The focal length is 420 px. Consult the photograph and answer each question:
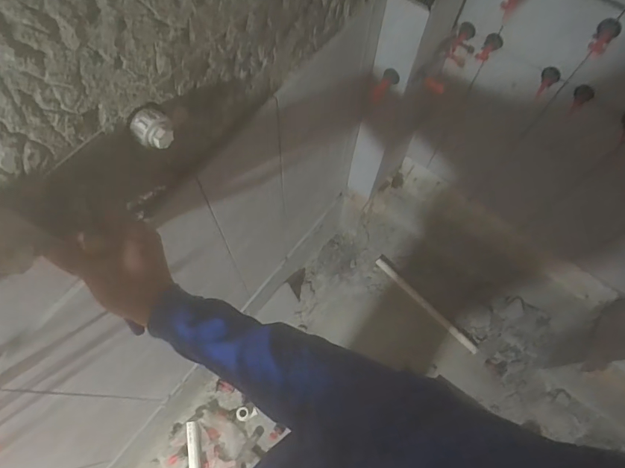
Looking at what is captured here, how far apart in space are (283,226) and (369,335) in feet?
2.25

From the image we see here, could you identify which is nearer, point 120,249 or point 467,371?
point 120,249

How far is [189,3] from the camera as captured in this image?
366mm

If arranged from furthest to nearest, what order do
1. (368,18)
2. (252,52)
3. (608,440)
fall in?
(608,440)
(368,18)
(252,52)

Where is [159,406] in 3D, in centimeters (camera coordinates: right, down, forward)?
(-37.1, 41.8, 101.8)

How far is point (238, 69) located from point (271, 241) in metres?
0.52

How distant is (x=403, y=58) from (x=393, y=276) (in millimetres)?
921

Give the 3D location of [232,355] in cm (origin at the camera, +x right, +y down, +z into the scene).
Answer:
(-6.8, 10.3, 35.6)

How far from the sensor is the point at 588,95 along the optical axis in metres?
0.75

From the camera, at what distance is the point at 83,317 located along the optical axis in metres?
0.48

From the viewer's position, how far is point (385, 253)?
166.5 centimetres

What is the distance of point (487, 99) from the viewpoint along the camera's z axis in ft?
3.04

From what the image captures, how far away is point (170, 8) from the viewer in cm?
35.3

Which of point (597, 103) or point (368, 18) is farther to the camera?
point (597, 103)

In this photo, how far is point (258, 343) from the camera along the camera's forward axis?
35.7 centimetres

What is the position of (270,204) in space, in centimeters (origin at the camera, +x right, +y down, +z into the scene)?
(-8.0, -5.6, 79.8)

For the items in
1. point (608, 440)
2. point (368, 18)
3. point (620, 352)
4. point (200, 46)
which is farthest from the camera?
point (608, 440)

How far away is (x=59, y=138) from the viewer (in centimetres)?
33.9

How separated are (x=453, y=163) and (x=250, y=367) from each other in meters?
0.97

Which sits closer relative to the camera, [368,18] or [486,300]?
[368,18]

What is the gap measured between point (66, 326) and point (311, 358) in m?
0.30

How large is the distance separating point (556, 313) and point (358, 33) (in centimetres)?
112.7

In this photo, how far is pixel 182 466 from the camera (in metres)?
1.27
